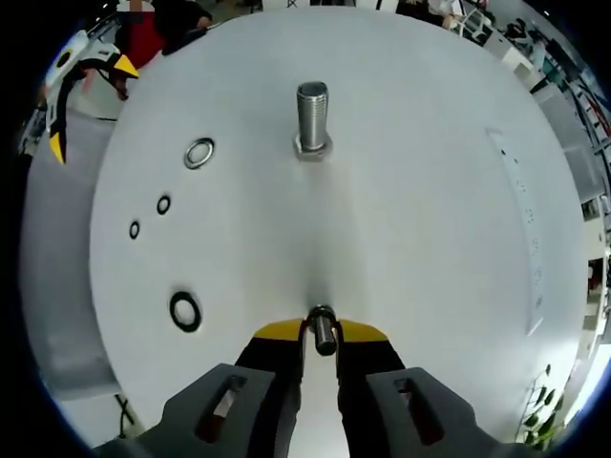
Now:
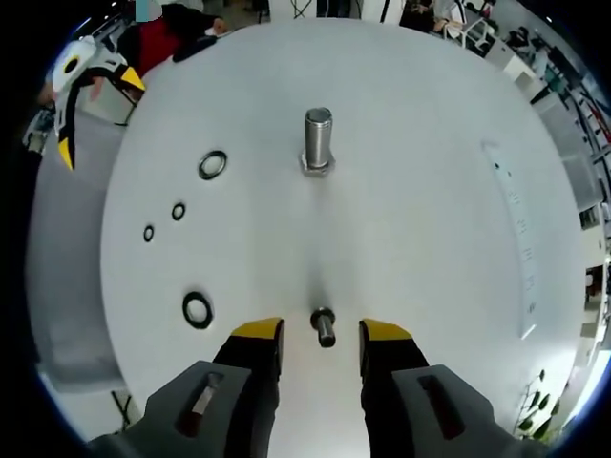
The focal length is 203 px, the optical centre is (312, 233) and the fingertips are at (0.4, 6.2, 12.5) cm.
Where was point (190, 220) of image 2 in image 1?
[176, 214]
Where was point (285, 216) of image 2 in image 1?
[278, 204]
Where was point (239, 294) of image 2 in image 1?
[228, 293]
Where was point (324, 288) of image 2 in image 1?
[321, 285]
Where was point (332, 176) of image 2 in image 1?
[329, 159]
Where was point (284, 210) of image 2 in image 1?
[276, 198]
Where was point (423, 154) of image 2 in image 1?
[426, 138]
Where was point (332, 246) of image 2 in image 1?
[330, 237]
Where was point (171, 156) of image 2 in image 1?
[158, 148]
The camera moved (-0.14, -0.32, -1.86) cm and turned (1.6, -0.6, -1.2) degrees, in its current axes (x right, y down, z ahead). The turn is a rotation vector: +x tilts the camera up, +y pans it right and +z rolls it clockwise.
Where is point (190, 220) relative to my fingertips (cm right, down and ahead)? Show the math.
Match in image 1: (176, 214)
Lens distortion: too large to triangulate
Estimated depth: about 17.0 cm
Right of the camera: about -11.8 cm
Down from the camera: about -1.2 cm
From the fingertips = (right, down, depth) - fingertips = (-11.8, -1.2, 17.0) - (0.4, 6.2, 12.5) = (-12.2, -7.4, 4.5) cm
Would closing now pinch that exact spot? no
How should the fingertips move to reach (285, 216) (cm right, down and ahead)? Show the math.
Match in image 1: (278, 204)
Lens distortion: small
Corrected for the turn = (278, 204) rotated by (-1.6, 0.6, 1.2) degrees = (281, 209)
Disparity in y = 209 - 216 = -7 px, too small to triangulate
Estimated depth: about 17.1 cm
Right of the camera = (x - centre x) * depth / focal length = (285 - 312) * 17.1 / 203 = -2.3 cm
Down from the camera = (y - centre y) * depth / focal length = (216 - 233) * 17.1 / 203 = -1.4 cm
From the fingertips = (right, down, depth) - fingertips = (-2.3, -1.4, 17.1) - (0.4, 6.2, 12.5) = (-2.7, -7.6, 4.6) cm
Would closing now pinch that exact spot? no
